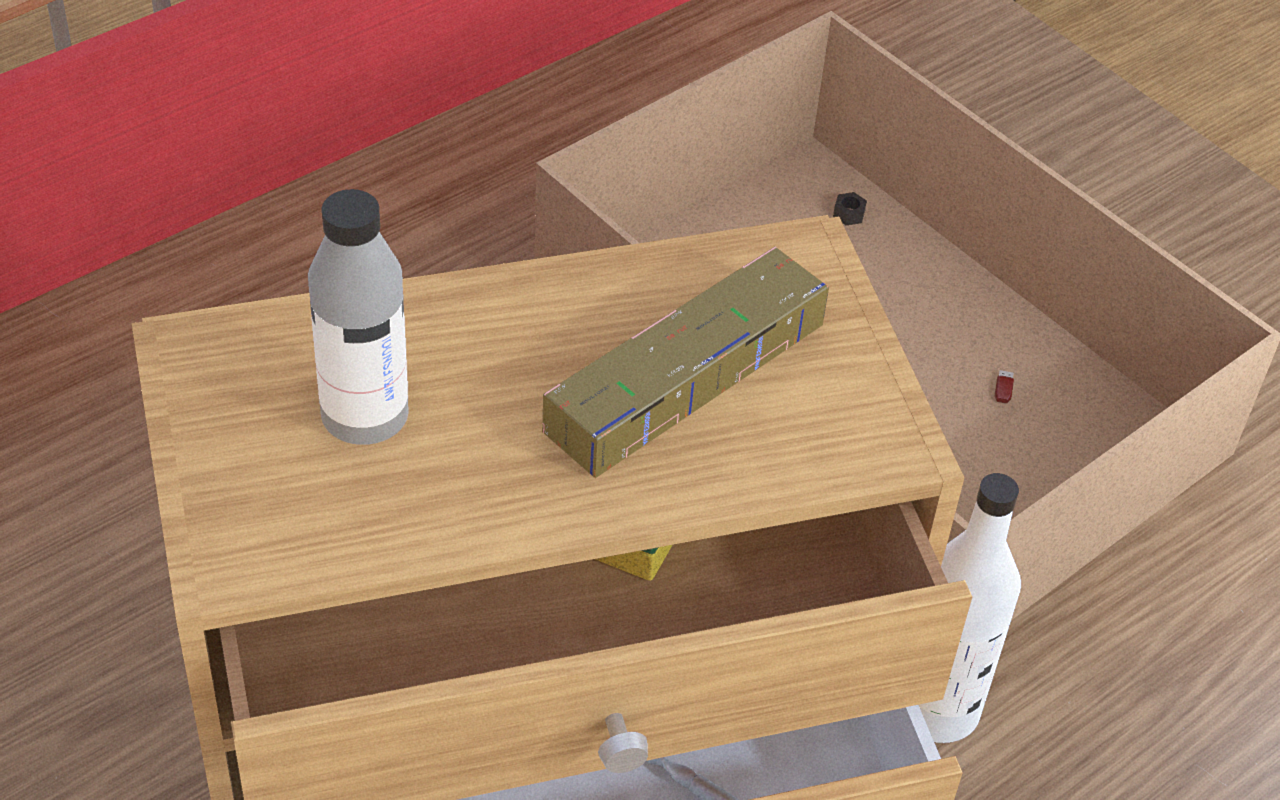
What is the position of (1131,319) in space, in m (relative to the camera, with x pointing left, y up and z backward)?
(-0.486, 0.080, -2.050)

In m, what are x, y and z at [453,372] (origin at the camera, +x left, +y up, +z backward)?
(0.110, 0.016, -1.225)

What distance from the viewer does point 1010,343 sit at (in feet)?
6.951

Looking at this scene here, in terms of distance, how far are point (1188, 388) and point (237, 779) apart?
3.615ft

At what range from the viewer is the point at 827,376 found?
123.9 cm

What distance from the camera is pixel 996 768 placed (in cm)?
178.1

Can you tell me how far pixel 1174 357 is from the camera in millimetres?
2027

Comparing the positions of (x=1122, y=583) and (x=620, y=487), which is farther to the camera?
(x=1122, y=583)

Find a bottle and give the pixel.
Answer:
(358,323)

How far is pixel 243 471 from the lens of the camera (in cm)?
116.7

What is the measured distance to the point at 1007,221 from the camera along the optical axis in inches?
83.73

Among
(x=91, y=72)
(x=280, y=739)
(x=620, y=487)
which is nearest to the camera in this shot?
(x=280, y=739)

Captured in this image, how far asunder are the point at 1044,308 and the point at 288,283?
2.558 ft

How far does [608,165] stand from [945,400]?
1.349 ft

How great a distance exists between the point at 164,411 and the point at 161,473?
0.047m

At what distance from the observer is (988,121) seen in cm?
235.6

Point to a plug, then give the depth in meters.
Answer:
[1004, 387], 2.064 meters

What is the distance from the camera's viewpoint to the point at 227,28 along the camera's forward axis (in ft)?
6.676

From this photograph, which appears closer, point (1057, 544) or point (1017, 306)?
point (1057, 544)
